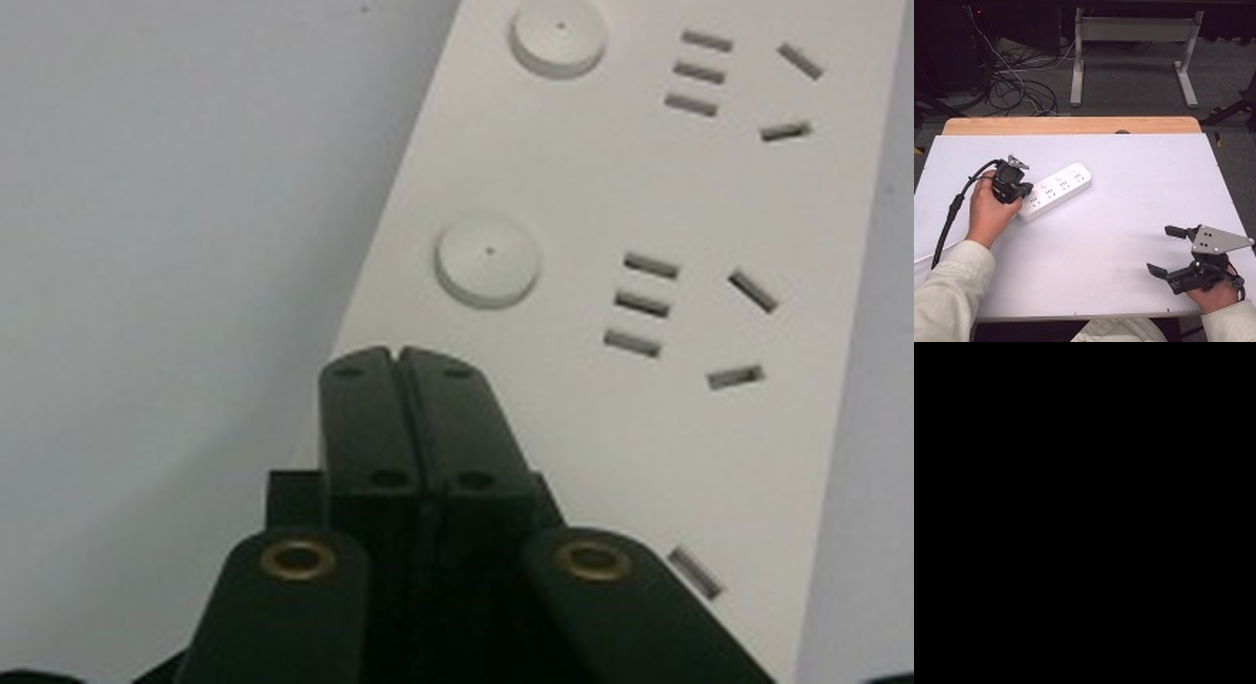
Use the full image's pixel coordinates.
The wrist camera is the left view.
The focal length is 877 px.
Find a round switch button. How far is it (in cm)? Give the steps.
Position in the image: (484, 258)
Edges: (436, 262), (541, 262)
Apparent size = 541 − 436 = 105 px
Real size ≈ 1.5 cm
Distance = focal length × real size / apparent size = 877 × 1.5 / 105 = 12.5 cm
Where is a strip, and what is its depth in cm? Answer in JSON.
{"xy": [654, 288], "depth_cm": 12.4}
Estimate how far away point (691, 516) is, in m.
0.113
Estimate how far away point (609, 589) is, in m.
0.072
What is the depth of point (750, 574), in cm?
11.1
